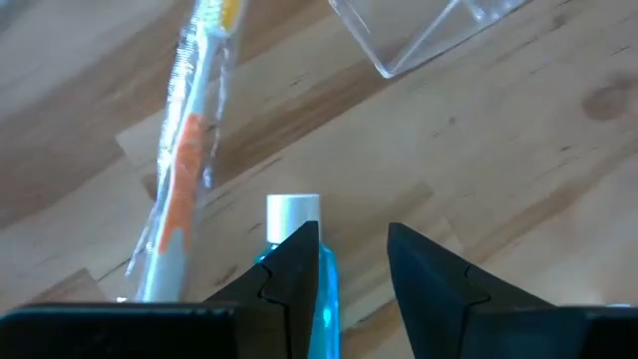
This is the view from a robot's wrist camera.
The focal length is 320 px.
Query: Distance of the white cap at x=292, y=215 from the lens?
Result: Around 145 mm.
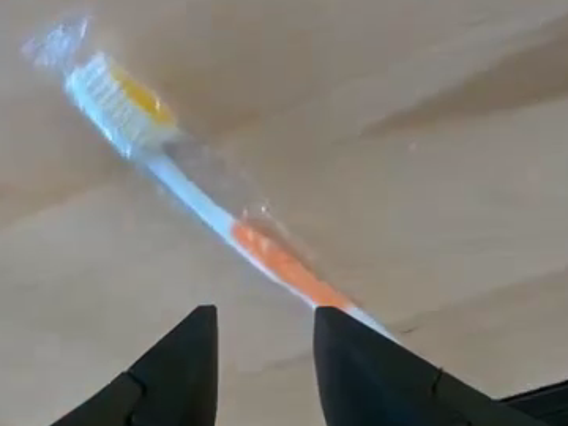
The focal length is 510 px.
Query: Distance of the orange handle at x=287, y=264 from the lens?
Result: Around 183 mm.
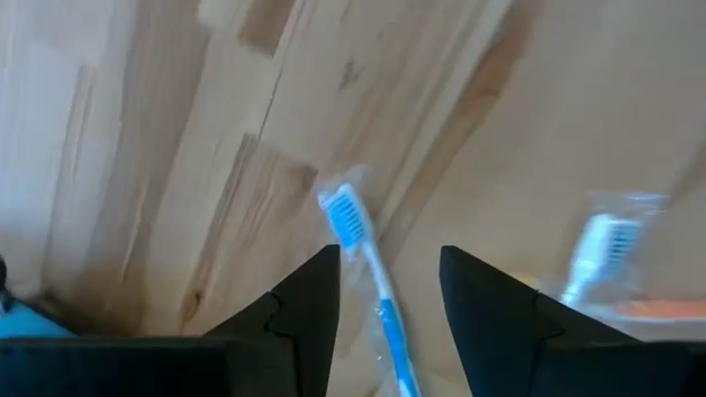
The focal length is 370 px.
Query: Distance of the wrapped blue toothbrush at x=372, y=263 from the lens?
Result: Around 202 mm.
